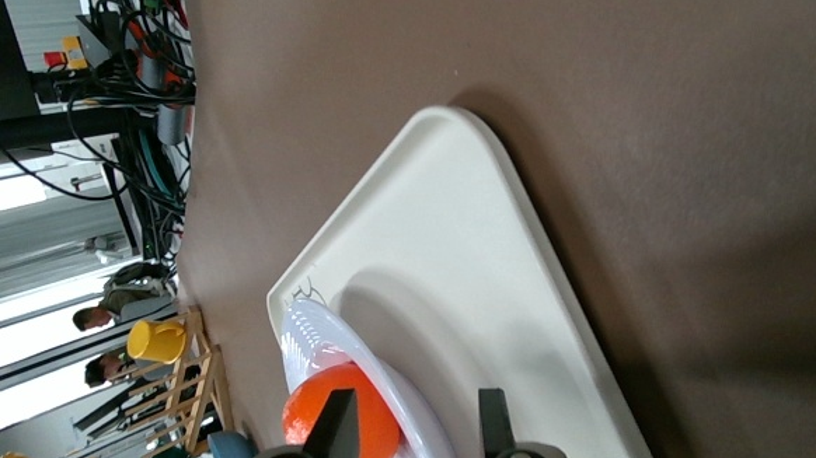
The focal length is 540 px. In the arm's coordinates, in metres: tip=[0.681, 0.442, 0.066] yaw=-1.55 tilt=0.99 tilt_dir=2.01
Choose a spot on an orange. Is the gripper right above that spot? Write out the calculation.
Orange: at (379, 429)
Where the gripper would land: (554, 339)
Gap right in the image ≈ -0.078 m
Gap up in the image ≈ -0.092 m
Image right, in the arm's axes = (cos(yaw), sin(yaw)) = (cos(-1.55), sin(-1.55)) = (0.021, -1.000)
Image up, in the arm's axes = (-sin(yaw), cos(yaw)) = (1.000, 0.021)
Move = gap right × image right + gap up × image up = -0.078 × (0.021, -1.000) + (-0.092) × (1.000, 0.021) = (-0.094, 0.076) m
Target = tip + move = (0.681, 0.442) + (-0.094, 0.076) = (0.587, 0.518) m
Length of the move = √((-0.094)² + 0.076²) = 0.121 m
Lined up (within 0.02 m)? 0.121 ≥ 0.02, so no
